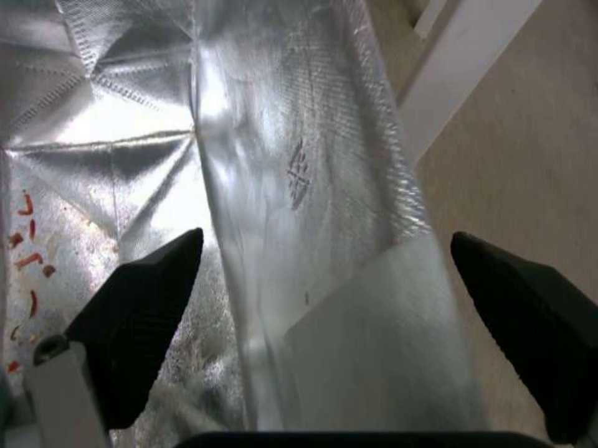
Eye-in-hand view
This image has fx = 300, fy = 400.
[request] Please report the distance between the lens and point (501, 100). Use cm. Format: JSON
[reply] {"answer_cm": 64.2}
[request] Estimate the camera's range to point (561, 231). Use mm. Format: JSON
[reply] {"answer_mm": 531}
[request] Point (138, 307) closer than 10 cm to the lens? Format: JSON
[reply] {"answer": true}
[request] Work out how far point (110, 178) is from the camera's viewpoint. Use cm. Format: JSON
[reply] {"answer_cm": 31.3}
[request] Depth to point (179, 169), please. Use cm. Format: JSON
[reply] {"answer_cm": 34.2}
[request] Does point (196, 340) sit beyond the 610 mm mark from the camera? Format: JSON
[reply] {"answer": false}
